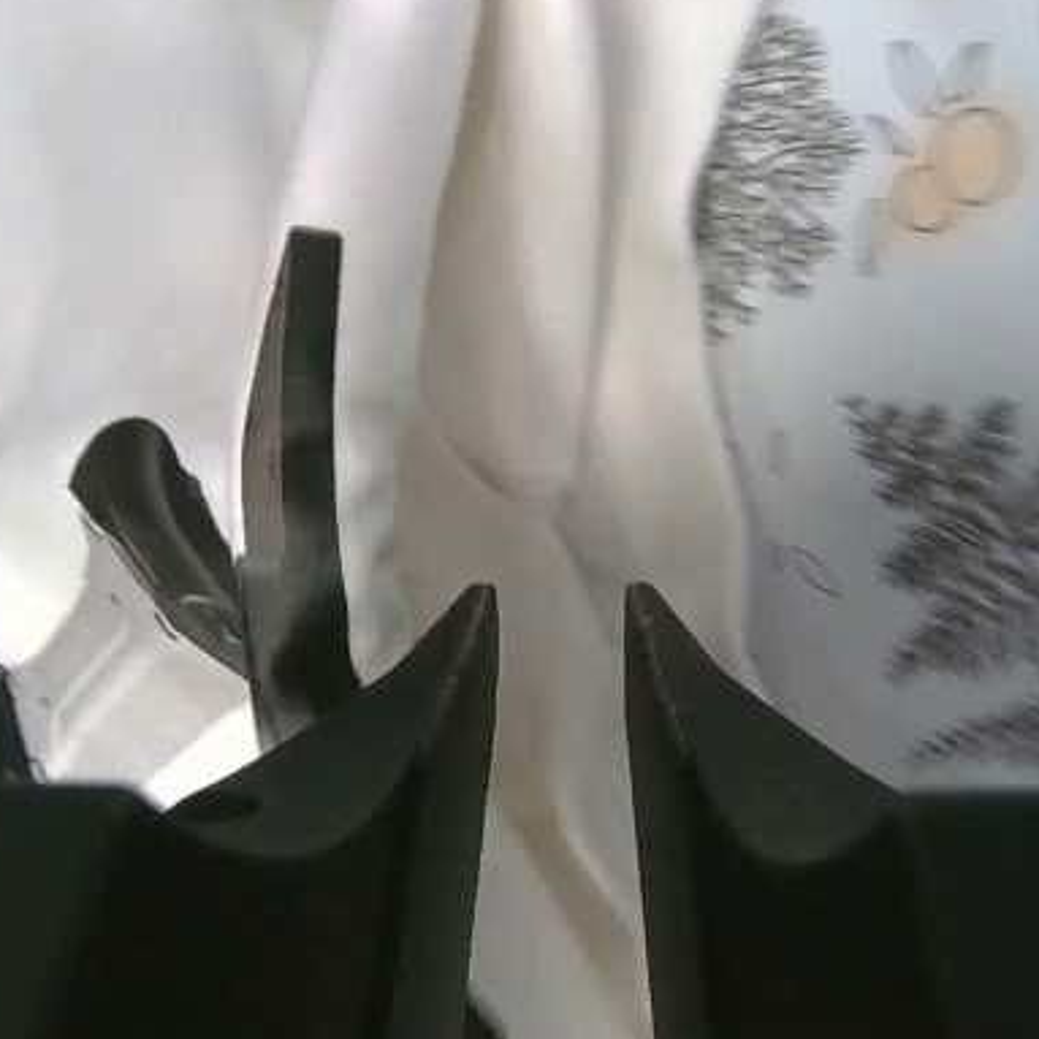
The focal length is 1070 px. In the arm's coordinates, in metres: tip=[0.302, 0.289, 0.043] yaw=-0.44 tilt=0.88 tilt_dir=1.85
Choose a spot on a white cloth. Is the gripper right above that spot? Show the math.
White cloth: at (438, 36)
Where the gripper would land: (656, 562)
Error right in the image ≈ -0.009 m
Error up in the image ≈ 0.074 m
Image right, in the arm's axes = (cos(yaw), sin(yaw)) = (cos(-0.44), sin(-0.44)) = (0.905, -0.426)
Image up, in the arm's axes = (-sin(yaw), cos(yaw)) = (0.426, 0.905)
Move = error right · image right + error up · image up = -0.009 · (0.905, -0.426) + 0.074 · (0.426, 0.905) = (0.023, 0.071) m
Target = tip + move = (0.302, 0.289) + (0.023, 0.071) = (0.325, 0.360) m
Length of the move = √(0.023² + 0.071²) = 0.075 m
Lined up (within 0.02 m)? 0.075 ≥ 0.02, so no
